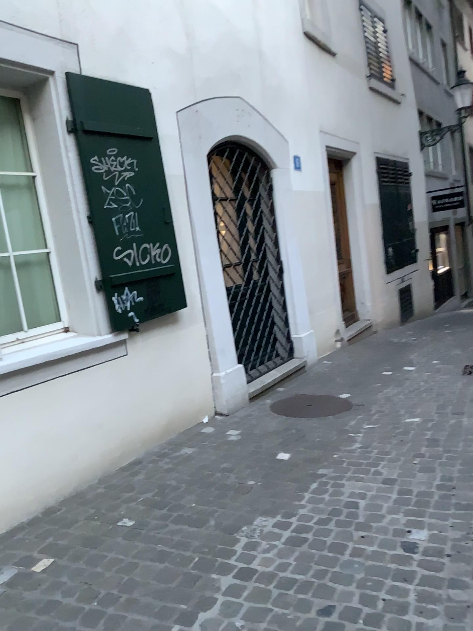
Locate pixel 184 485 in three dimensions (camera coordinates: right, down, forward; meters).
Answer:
(-0.30, 1.06, 3.14)

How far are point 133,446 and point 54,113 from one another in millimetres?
2273

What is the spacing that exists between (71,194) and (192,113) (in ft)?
5.08

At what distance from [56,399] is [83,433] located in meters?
0.31

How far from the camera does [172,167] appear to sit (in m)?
4.18

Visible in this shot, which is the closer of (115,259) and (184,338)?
(115,259)

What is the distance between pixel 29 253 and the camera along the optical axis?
3.41 m

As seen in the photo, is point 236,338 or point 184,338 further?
point 236,338

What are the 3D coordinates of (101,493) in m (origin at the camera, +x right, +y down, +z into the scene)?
(-0.80, 1.10, 3.14)

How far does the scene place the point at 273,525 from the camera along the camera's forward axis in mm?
2584

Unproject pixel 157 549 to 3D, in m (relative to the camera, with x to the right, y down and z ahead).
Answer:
(-0.37, 1.13, 2.47)

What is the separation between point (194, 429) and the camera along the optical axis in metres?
4.19

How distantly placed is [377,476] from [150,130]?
9.27 ft

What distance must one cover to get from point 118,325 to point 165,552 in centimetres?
161

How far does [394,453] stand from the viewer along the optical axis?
3.31m

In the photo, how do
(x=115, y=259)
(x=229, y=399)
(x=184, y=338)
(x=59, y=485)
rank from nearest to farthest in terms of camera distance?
(x=59, y=485), (x=115, y=259), (x=184, y=338), (x=229, y=399)

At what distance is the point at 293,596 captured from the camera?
80.0 inches

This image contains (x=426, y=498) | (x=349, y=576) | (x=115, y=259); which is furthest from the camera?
(x=115, y=259)

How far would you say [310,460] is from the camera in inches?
132

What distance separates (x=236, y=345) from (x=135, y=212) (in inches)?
65.5

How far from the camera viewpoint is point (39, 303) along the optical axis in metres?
3.44

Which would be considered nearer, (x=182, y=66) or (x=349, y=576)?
(x=349, y=576)

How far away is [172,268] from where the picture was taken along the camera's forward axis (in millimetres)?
4020
